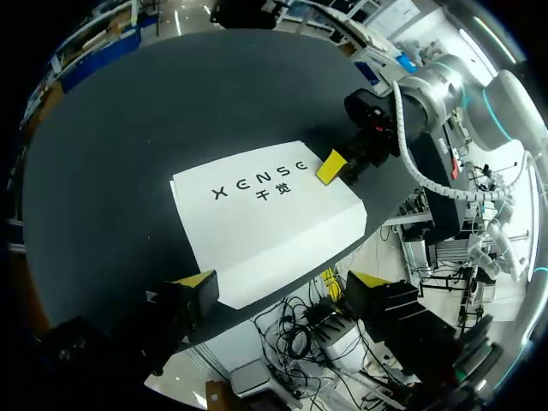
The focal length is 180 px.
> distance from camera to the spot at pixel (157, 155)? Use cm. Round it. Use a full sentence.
In camera coordinates, the spot at pixel (157, 155) has a depth of 22 cm.
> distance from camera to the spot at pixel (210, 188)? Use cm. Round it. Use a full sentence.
The estimated depth of the spot at pixel (210, 188) from the camera is 18 cm.
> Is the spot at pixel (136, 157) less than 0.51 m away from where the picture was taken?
Yep
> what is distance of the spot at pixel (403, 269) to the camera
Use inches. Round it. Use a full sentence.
The range from the camera to the spot at pixel (403, 269) is 59 in.
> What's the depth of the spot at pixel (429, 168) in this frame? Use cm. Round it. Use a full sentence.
Seen from the camera, the spot at pixel (429, 168) lies at a depth of 74 cm.
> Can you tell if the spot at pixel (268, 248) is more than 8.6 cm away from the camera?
Yep
